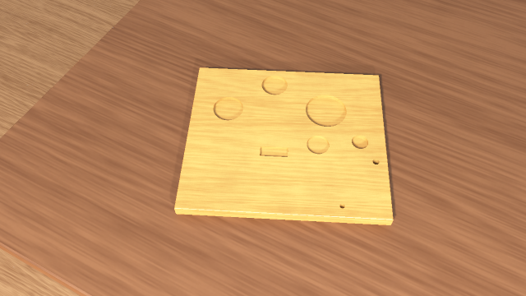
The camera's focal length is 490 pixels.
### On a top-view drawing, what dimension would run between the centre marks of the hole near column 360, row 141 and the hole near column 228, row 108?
15.1 cm

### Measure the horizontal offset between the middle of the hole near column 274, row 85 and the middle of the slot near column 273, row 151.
9.4 cm

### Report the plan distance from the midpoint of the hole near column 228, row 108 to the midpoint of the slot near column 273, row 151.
7.8 cm

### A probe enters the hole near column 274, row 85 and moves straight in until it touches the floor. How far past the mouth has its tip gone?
0.5 cm

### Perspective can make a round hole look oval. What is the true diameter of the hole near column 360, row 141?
1.8 cm

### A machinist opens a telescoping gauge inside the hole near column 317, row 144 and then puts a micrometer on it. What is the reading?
2.4 cm

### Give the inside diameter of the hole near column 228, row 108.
3.4 cm

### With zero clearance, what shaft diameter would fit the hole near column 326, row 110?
4.6 cm

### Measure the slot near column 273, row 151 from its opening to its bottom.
0.3 cm

